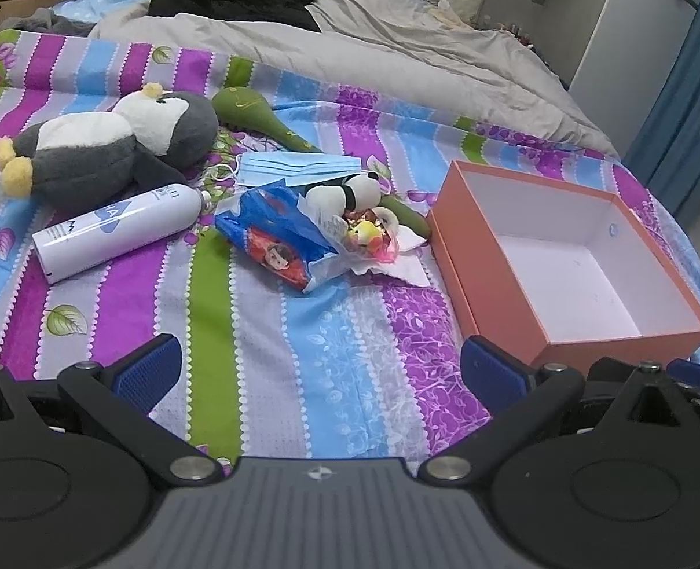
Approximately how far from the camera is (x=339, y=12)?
105.4 cm

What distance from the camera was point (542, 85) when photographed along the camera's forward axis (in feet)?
3.735

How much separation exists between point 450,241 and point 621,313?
1.105 feet

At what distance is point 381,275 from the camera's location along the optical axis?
528 mm

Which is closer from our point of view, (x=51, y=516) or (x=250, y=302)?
(x=51, y=516)

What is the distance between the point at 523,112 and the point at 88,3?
1.473 m

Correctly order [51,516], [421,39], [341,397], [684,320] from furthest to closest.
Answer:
[421,39] → [684,320] → [341,397] → [51,516]

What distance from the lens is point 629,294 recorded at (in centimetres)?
61.5

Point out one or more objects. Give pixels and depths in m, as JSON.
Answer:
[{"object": "white spray bottle", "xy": [121, 234], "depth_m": 0.441}, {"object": "blue snack bag", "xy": [277, 240], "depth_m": 0.495}, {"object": "green plush", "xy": [260, 116], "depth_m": 0.689}, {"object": "grey-and-white plush penguin", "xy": [115, 147], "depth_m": 0.465}, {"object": "orange box", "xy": [491, 281], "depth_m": 0.458}, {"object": "small black-and-white plush", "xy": [352, 194], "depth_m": 0.571}]

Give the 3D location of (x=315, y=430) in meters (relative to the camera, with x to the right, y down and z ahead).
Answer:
(-0.030, 0.136, 0.388)

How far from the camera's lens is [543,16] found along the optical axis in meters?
1.925

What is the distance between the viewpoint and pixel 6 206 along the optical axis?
0.449m

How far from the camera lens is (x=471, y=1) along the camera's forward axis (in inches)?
71.39

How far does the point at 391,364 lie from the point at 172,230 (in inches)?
12.04

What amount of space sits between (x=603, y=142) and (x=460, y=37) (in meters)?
0.537

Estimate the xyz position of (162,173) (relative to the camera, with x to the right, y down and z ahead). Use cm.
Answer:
(-24.8, -14.3, 52.3)

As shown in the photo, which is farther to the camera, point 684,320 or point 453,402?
point 684,320

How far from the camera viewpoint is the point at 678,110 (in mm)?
1851
